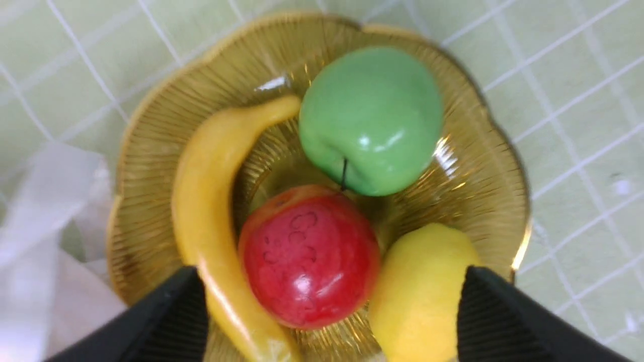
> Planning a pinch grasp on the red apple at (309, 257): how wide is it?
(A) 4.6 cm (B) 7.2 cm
B
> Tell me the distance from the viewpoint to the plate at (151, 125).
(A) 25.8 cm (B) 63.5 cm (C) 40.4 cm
A
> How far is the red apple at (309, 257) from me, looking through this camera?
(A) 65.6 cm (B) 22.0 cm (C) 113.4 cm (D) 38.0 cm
B
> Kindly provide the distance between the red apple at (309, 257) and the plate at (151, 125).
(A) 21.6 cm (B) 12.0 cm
B
